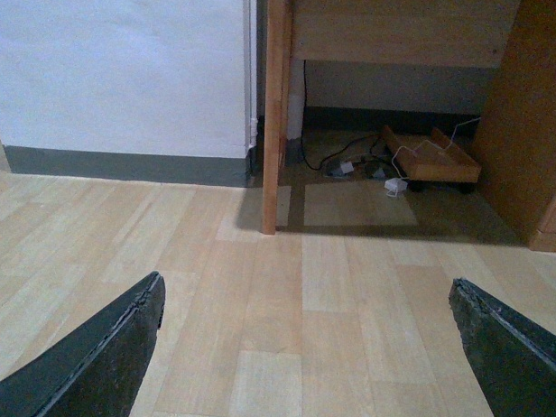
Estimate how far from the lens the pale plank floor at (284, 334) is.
~0.727m
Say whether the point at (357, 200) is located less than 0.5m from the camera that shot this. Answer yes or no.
No
